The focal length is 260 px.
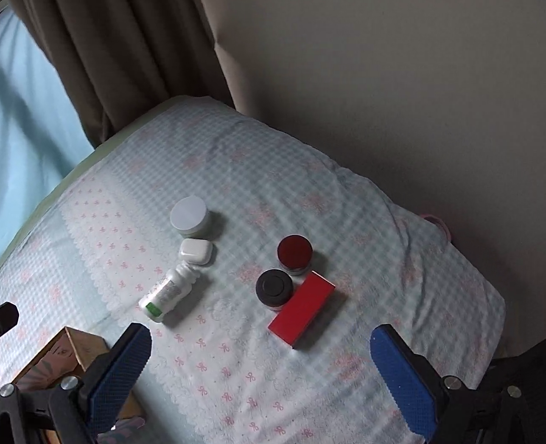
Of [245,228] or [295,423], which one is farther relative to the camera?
[245,228]

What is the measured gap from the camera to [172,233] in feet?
1.509

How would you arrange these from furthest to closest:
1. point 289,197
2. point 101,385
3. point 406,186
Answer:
point 406,186 → point 289,197 → point 101,385

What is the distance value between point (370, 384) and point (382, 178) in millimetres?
510

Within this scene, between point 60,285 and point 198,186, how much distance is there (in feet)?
1.268

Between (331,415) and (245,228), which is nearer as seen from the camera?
(331,415)

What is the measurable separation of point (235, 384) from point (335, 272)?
229mm

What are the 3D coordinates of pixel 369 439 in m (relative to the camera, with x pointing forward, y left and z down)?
(0.248, -0.142, 0.293)

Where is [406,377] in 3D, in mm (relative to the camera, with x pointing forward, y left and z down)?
(72, -49, 54)

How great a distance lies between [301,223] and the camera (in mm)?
441

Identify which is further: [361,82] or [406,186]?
[406,186]

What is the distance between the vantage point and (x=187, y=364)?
34.0cm

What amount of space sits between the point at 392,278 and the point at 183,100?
2.381ft

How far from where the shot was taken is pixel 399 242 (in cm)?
40.3

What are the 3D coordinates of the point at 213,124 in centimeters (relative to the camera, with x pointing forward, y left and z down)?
(61.3, 14.6, -24.8)

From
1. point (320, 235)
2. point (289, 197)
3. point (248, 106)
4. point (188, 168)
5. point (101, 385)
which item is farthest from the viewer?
point (248, 106)

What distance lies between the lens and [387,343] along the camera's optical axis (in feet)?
0.298

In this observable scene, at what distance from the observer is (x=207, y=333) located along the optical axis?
36.5 cm

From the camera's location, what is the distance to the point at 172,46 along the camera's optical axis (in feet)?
2.133

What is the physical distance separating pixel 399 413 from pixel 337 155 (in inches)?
25.18

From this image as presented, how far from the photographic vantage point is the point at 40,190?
70.0cm

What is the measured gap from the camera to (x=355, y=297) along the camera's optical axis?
36.6 cm

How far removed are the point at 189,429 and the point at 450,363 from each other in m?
0.416
